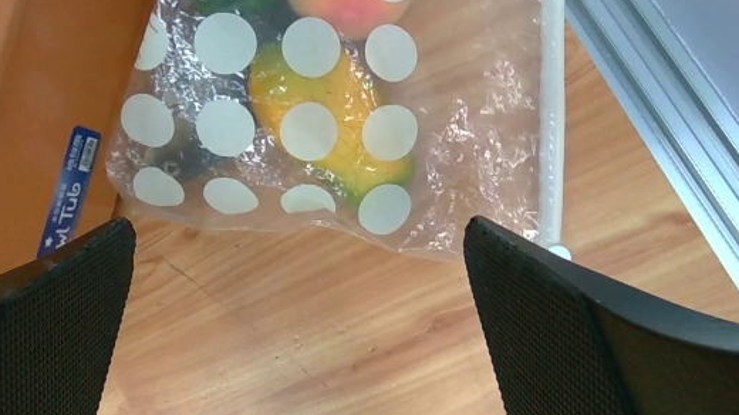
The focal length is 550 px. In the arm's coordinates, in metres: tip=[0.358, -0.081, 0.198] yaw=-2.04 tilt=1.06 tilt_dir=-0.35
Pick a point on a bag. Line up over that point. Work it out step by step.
Bag: at (348, 68)
Going straight down, the gripper lands at: (369, 250)
Error right in the image: about -0.001 m
Error up in the image: about 0.087 m
Image right, in the arm's axes = (cos(yaw), sin(yaw)) = (cos(-2.04), sin(-2.04)) = (-0.452, -0.892)
Image up, in the arm's axes = (-sin(yaw), cos(yaw)) = (0.892, -0.452)
Move = error right * image right + error up * image up = -0.001 * (-0.452, -0.892) + 0.087 * (0.892, -0.452) = (0.078, -0.038) m
Target = tip + move = (0.358, -0.081) + (0.078, -0.038) = (0.436, -0.119) m
Distance to move = sqrt(0.078^2 + (-0.038)^2) = 0.087 m
Lined up before moving (within 0.02 m)? 0.087 >= 0.02, so no
